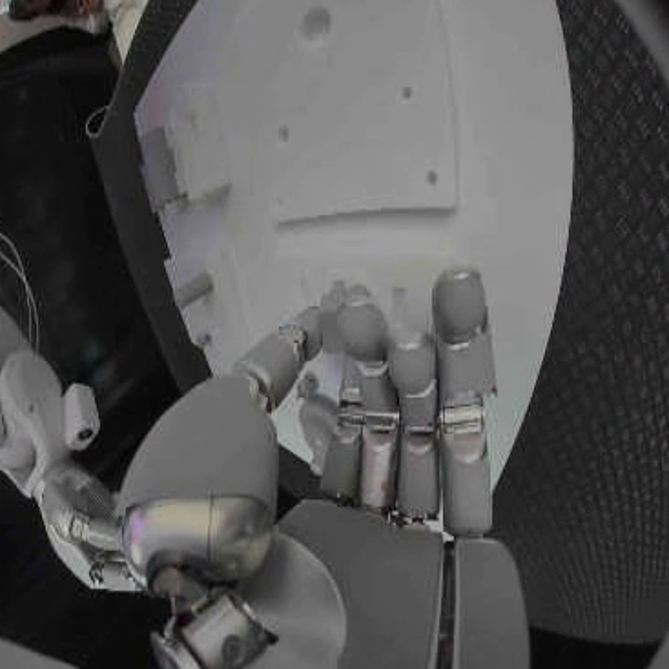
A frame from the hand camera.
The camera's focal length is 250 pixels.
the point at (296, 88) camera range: 4.1 inches
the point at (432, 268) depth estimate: 4.3 inches
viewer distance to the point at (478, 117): 3.1 inches
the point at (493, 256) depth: 3.8 inches
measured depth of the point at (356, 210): 4.6 inches
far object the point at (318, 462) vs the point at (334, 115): the point at (318, 462)
